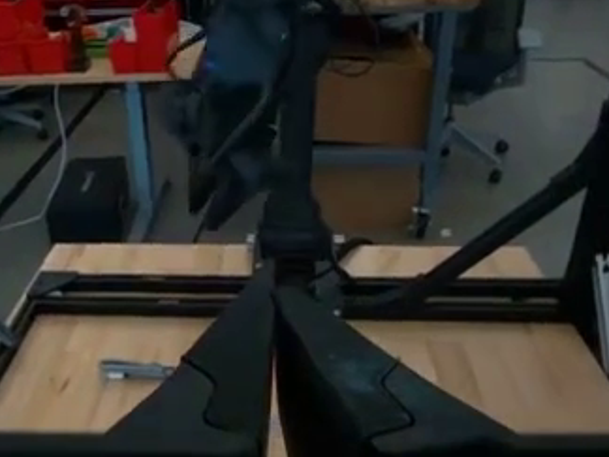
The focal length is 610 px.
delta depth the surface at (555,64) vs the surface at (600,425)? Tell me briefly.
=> Something like 435 centimetres.
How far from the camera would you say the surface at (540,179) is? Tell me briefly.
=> 327 centimetres or so.
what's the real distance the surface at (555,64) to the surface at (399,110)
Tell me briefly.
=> approx 302 centimetres
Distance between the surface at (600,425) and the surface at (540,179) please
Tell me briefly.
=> Close to 276 centimetres.
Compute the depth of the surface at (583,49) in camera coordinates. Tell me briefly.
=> That's 519 centimetres.
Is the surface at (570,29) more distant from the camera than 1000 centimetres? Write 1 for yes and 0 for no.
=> 0
